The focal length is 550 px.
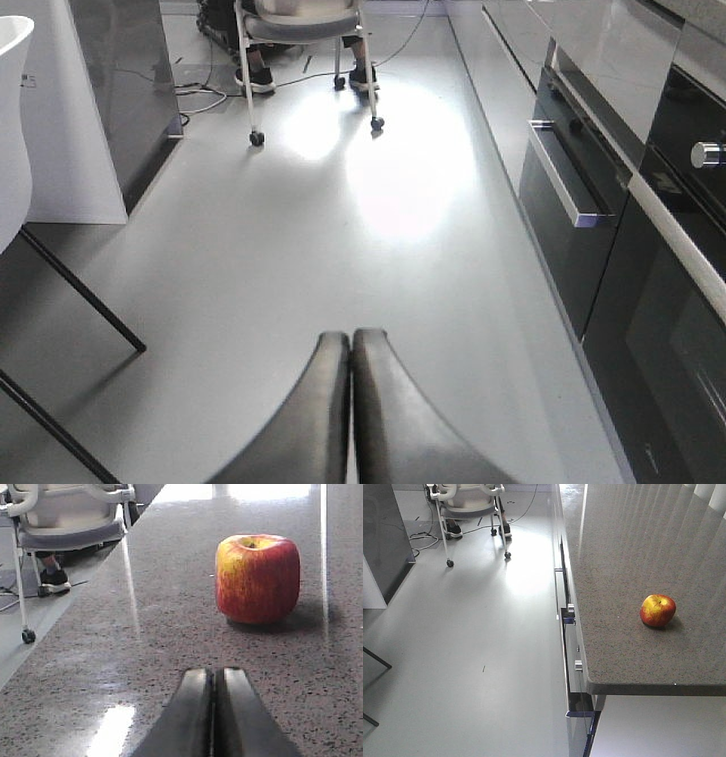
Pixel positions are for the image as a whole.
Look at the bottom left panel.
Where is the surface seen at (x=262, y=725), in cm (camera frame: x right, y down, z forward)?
(1.4, 1.8, 9.8)

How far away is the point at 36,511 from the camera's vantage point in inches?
88.75

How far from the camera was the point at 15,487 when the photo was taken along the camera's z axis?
2162 millimetres

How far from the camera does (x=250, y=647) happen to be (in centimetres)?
39.8

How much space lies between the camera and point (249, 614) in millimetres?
411

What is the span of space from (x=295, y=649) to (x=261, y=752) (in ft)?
1.009

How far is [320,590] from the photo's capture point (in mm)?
476

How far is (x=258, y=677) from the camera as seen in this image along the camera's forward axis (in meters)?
0.359

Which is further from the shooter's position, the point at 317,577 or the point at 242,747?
the point at 317,577

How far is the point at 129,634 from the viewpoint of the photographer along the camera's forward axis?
443 mm

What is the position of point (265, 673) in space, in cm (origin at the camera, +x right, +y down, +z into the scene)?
(5.6, 3.5, 36.4)

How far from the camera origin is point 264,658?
1.250 ft

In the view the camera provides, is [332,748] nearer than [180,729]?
No

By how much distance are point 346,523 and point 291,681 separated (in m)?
0.363

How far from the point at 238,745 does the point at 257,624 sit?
341 mm

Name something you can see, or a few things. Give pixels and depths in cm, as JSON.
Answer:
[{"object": "apple", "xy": [258, 578], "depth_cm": 39.6}]

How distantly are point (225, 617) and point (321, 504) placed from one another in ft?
1.223

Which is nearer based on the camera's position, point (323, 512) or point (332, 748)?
point (332, 748)
